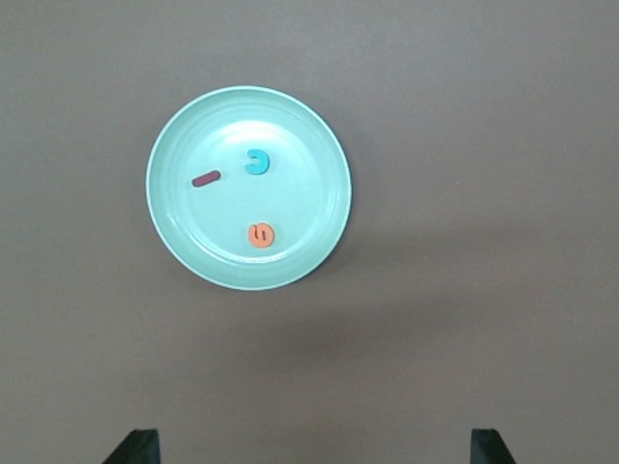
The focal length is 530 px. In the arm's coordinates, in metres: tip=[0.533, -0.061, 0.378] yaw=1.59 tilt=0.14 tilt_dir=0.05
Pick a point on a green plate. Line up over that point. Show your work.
Green plate: pixel (247, 171)
Where the gripper would land: (337, 222)
Gap right in the image: about -0.089 m
Gap up in the image: about 0.050 m
Image right, in the arm's axes = (cos(yaw), sin(yaw)) = (cos(1.59), sin(1.59)) = (-0.019, 1.000)
Image up, in the arm's axes = (-sin(yaw), cos(yaw)) = (-1.000, -0.019)
Move = gap right * image right + gap up * image up = -0.089 * (-0.019, 1.000) + 0.050 * (-1.000, -0.019) = (-0.048, -0.090) m
Goal = tip + move = (0.533, -0.061) + (-0.048, -0.090) = (0.485, -0.151) m
Distance to move = sqrt((-0.048)^2 + (-0.090)^2) = 0.102 m
Lined up before moving (within 0.02 m)? 0.102 >= 0.02, so no
